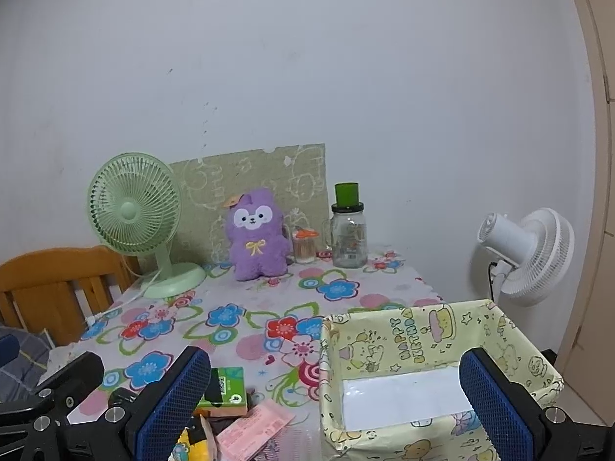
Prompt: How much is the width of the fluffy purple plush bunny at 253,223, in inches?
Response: 4.9 inches

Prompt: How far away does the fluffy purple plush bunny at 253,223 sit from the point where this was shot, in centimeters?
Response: 65.5 centimeters

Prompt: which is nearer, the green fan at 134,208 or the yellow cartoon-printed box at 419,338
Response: the yellow cartoon-printed box

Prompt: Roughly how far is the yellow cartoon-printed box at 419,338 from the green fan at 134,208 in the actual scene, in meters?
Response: 0.536 meters

